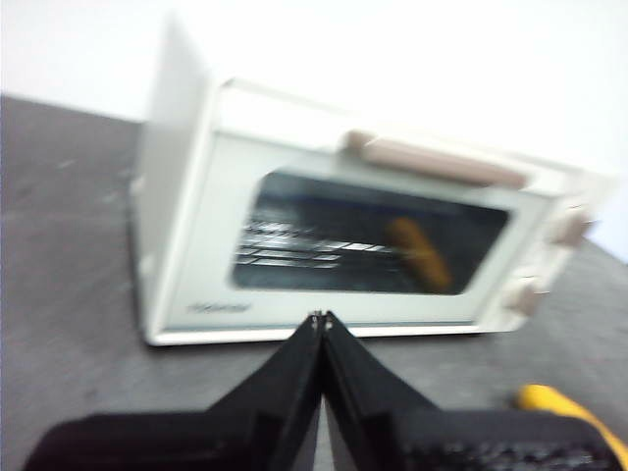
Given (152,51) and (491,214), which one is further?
(152,51)

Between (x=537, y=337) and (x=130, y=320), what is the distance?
443 mm

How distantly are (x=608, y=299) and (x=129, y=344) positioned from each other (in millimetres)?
713

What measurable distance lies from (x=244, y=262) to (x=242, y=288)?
0.86 inches

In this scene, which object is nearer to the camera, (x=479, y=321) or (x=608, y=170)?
(x=608, y=170)

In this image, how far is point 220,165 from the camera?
0.24 meters

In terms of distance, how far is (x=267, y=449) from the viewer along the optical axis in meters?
0.06

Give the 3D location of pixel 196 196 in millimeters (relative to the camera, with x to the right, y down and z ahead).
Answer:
(-70, -22, 250)

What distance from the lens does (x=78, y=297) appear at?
34.0 cm

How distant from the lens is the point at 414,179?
0.30 meters

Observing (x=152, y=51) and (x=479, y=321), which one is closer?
(x=479, y=321)

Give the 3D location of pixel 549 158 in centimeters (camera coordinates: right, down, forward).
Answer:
(17.2, -5.9, 33.8)

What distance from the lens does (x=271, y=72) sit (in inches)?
9.73

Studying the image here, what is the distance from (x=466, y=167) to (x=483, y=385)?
0.24 m

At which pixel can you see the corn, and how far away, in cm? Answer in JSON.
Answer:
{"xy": [554, 400], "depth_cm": 38.3}

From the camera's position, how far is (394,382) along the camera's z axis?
89 millimetres

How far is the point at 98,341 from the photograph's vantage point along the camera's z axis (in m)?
0.31

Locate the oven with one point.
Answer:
[343, 245]

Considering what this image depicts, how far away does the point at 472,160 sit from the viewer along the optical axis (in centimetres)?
27.7
